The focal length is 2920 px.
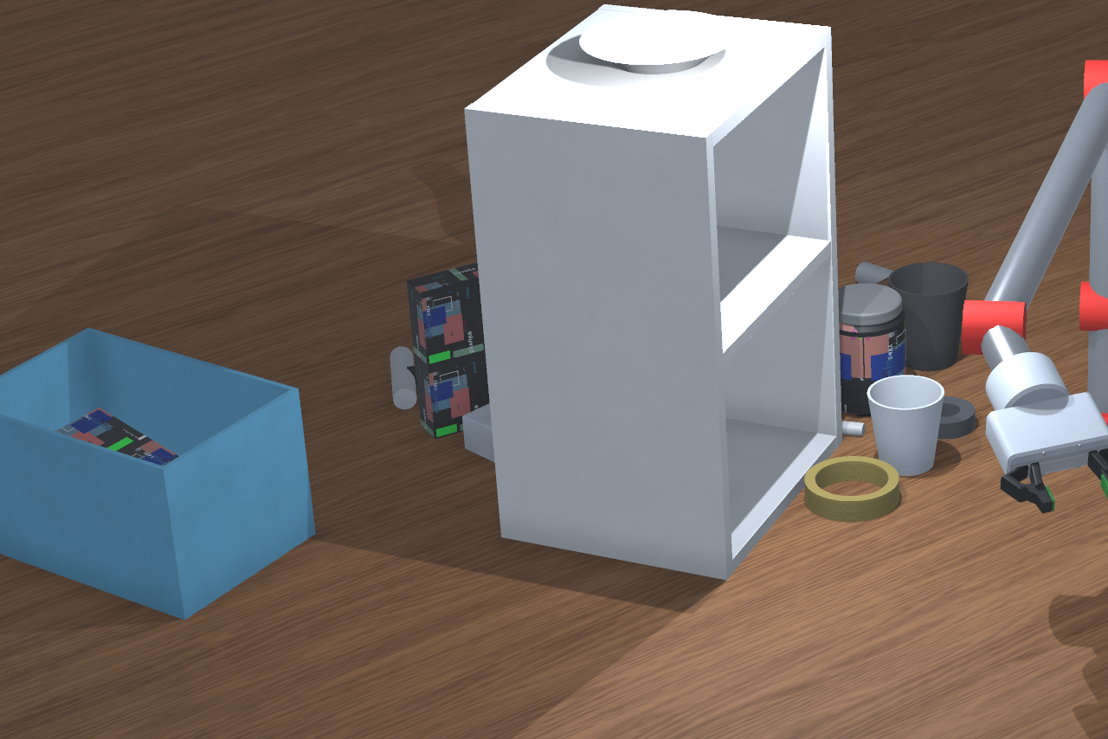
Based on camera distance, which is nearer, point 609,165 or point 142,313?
point 609,165

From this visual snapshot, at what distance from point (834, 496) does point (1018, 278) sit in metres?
0.34

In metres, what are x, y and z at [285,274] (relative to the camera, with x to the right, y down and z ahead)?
(-0.336, -0.118, 3.654)

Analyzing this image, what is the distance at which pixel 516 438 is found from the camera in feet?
9.69

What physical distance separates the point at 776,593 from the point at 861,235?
86.9cm

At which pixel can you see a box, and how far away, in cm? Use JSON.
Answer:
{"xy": [447, 348], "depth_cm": 318.7}

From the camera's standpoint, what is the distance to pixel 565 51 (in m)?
2.94

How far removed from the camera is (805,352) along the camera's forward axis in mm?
3109

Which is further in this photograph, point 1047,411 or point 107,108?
point 107,108

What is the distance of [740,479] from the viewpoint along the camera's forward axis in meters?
3.06

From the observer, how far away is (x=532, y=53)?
14.154ft

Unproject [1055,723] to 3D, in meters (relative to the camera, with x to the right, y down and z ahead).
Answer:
(0.453, 0.320, 2.642)

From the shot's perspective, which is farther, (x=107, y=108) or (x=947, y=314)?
(x=107, y=108)

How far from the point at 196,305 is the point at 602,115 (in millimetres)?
965

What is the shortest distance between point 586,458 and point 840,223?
34.15 inches

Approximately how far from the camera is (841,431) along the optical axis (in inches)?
123.94

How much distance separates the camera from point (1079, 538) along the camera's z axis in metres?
2.94

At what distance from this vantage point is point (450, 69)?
4.28 meters

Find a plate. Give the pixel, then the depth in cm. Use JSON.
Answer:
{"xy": [658, 40], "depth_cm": 293.4}
